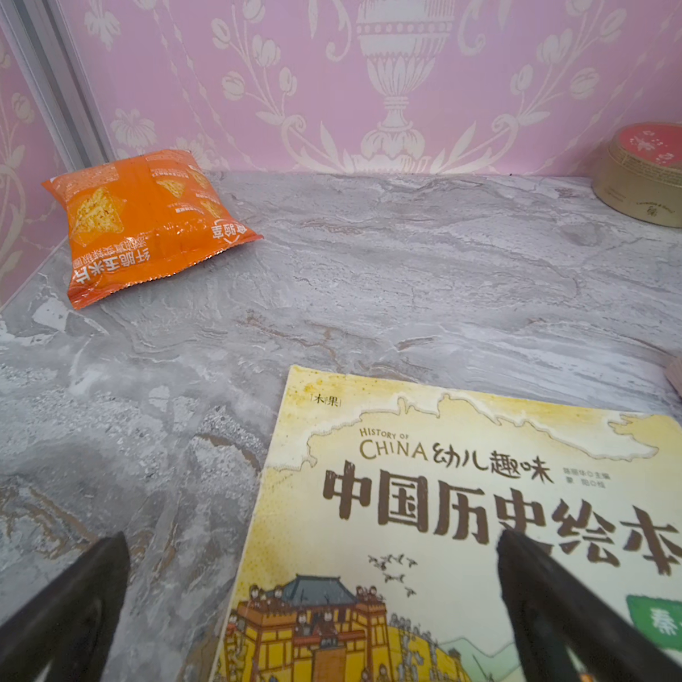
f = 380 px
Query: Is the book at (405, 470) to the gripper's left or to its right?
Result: right
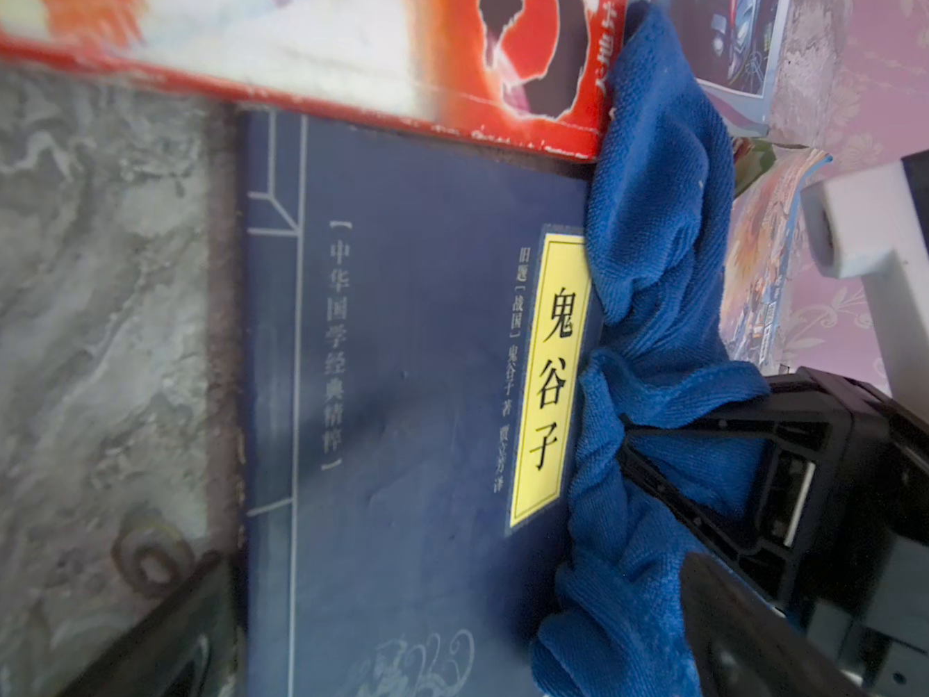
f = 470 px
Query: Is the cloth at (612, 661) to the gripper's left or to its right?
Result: right
